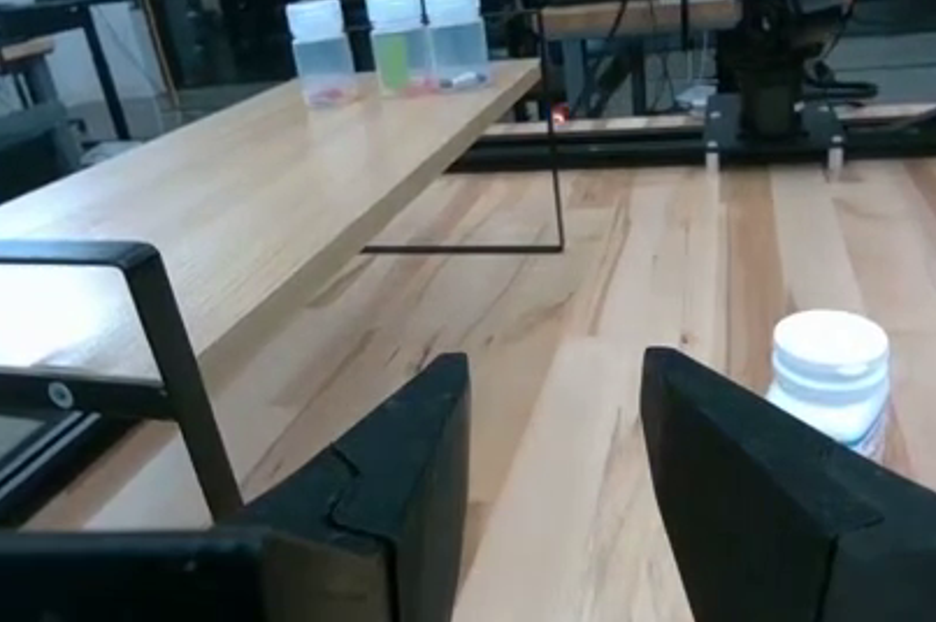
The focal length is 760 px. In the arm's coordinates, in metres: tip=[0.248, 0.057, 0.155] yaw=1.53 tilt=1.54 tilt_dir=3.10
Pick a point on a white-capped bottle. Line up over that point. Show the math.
White-capped bottle: at (825, 379)
Going straight down, the gripper lands: below the picture
Gap right in the picture ≈ 0.102 m
Gap up in the picture ≈ 0.141 m
Picture right, in the arm's axes = (cos(yaw), sin(yaw)) = (cos(1.53), sin(1.53)) = (0.041, 0.999)
Picture up, in the arm's axes = (-sin(yaw), cos(yaw)) = (-0.999, 0.041)
Move = gap right · picture right + gap up · picture up = 0.102 · (0.041, 0.999) + 0.141 · (-0.999, 0.041) = (-0.137, 0.108) m
Goal = tip + move = (0.248, 0.057) + (-0.137, 0.108) = (0.111, 0.165) m
Distance to move = √((-0.137)² + 0.108²) = 0.174 m
Lined up already (within 0.02 m)? 0.174 ≥ 0.02, so no
